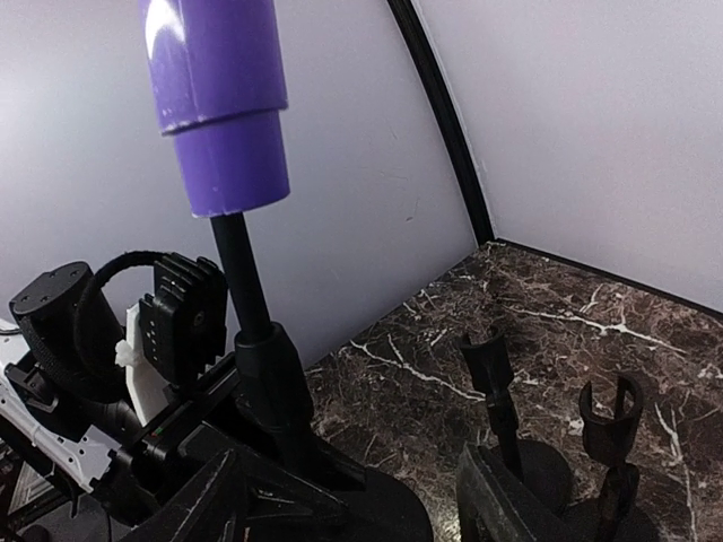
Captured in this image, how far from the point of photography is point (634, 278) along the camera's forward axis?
495 mm

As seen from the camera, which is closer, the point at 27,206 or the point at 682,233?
the point at 682,233

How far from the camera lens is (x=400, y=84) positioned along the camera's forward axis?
0.645m

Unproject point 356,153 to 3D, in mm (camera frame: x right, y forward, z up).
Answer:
(9, 648, 205)

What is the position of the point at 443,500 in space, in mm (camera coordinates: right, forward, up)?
(98, 354, -243)

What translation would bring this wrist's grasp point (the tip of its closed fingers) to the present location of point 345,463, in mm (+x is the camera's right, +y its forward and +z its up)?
(-3, 74, -39)

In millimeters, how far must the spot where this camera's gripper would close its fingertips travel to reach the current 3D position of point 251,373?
55

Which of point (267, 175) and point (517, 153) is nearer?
point (267, 175)

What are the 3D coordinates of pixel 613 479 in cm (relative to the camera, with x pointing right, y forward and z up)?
(14.9, 16.2, -11.7)

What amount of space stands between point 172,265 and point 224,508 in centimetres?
9.8

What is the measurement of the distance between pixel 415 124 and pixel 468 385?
47.1cm

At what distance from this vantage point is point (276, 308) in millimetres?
660

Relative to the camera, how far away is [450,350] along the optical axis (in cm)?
54.7

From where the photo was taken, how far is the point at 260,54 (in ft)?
0.223

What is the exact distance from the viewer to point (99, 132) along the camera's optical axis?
0.462 meters

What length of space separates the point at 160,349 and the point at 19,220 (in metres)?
0.525

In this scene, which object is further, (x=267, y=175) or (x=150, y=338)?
(x=150, y=338)

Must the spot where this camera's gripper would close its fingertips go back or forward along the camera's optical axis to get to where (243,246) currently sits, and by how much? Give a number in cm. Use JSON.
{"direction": "forward", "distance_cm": 3.0}

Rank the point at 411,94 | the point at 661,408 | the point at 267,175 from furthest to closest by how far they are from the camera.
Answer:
the point at 411,94
the point at 661,408
the point at 267,175

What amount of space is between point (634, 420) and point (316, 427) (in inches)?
17.32

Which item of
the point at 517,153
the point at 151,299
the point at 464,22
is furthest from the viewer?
the point at 517,153

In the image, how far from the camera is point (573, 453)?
0.330 meters

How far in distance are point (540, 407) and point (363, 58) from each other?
23.74 inches

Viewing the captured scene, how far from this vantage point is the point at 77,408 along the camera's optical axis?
0.213 metres

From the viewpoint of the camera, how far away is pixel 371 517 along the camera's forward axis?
17.8 cm

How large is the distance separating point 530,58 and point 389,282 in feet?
1.557

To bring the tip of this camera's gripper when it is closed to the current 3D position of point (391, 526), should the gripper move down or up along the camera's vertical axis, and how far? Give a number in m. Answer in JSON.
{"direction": "down", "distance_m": 0.086}
